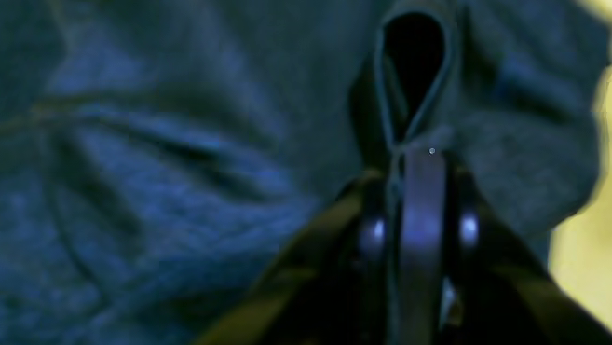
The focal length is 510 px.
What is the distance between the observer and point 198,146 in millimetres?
179

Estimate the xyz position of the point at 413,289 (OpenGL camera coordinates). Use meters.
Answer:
(0.021, -0.023, -0.097)

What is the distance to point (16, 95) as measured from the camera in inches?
7.52

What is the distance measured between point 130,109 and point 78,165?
0.025m

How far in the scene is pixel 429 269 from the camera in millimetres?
96

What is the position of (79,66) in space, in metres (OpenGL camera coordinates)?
(-0.076, 0.036, -0.197)

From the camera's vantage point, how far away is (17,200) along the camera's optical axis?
17.5cm

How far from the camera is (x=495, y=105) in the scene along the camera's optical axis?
21.5 cm

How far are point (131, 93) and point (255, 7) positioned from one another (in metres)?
0.060

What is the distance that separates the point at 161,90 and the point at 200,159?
0.031 metres

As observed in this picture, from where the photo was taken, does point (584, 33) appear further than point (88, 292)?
Yes

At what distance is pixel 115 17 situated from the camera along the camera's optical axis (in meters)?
0.205

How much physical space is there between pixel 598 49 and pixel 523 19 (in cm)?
4.8

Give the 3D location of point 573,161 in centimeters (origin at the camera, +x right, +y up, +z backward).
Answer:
(12.4, 0.6, -21.9)

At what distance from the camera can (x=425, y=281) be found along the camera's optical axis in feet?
0.316

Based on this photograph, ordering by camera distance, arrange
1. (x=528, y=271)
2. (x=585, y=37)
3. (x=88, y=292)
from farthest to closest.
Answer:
1. (x=585, y=37)
2. (x=88, y=292)
3. (x=528, y=271)

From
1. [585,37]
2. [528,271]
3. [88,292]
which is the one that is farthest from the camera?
[585,37]

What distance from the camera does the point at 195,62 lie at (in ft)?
0.659

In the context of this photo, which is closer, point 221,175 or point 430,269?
point 430,269

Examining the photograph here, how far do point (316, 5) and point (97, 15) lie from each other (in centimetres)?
8.2

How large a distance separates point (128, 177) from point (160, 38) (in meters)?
0.059

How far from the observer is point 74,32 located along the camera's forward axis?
0.200m

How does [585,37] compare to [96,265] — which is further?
[585,37]
